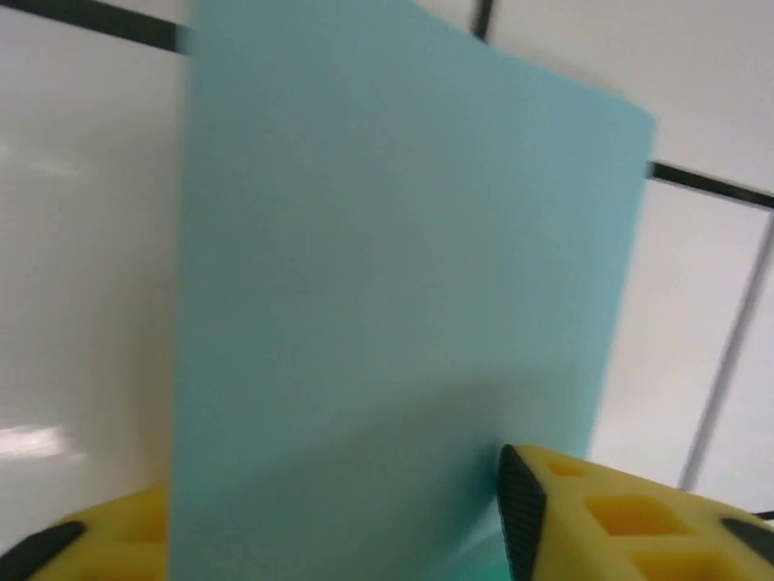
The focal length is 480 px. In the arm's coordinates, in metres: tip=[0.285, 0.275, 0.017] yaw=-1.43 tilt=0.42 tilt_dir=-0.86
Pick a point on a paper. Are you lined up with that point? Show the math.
Paper: pixel (409, 200)
Where the gripper would land: (397, 472)
Gap right in the image: about 0.003 m
Gap up in the image: about 0.051 m
Image right, in the arm's axes = (cos(yaw), sin(yaw)) = (cos(-1.43), sin(-1.43)) = (0.140, -0.990)
Image up, in the arm's axes = (-sin(yaw), cos(yaw)) = (0.990, 0.140)
Move = gap right * image right + gap up * image up = 0.003 * (0.140, -0.990) + 0.051 * (0.990, 0.140) = (0.051, 0.004) m
New position = tip + move = (0.285, 0.275) + (0.051, 0.004) = (0.336, 0.279) m
Distance to move = sqrt(0.051^2 + 0.004^2) = 0.051 m
Lined up (within 0.02 m)? 0.051 >= 0.02, so no
